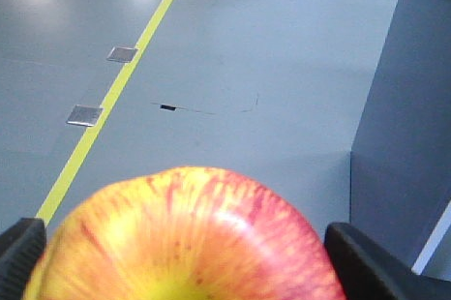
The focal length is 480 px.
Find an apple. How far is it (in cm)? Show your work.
Location: (185, 276)
Endpoints: (31, 275), (336, 275)
Apparent span = 336 - 31 = 305 px
Actual span ≈ 6.0 cm
Depth = focal length * actual span / apparent span = 480 * 6.0 / 305 = 9.4 cm
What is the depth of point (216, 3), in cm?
253.1
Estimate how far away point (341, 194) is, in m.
1.59
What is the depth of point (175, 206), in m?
0.09
